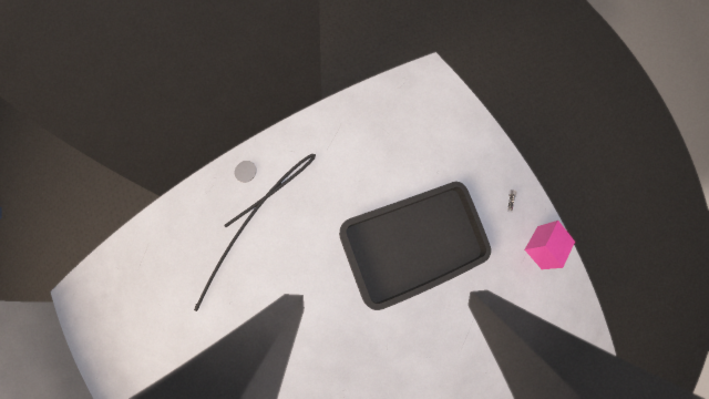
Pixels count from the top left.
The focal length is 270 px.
Judging from the image, how far is the bolt @ (511, 201) from the cube @ (550, 245), in cm?
=> 6.4
Depth-wise, which is further back, the bolt @ (511, 201) or the cube @ (550, 245)?
=> bolt
I want to know how far the spot at pixel (422, 142) is from the camera. (Unit: cm)
=> 27.2
distance the coin @ (245, 171) and the spot at pixel (422, 142)
(Unit: cm)
=> 18.0
hey which is further back, the spot at pixel (90, 95) or the coin @ (245, 171)
=> spot at pixel (90, 95)
Give the depth of the tray @ (413, 244) relative to the camera. (Unit: cm)
=> 24.1
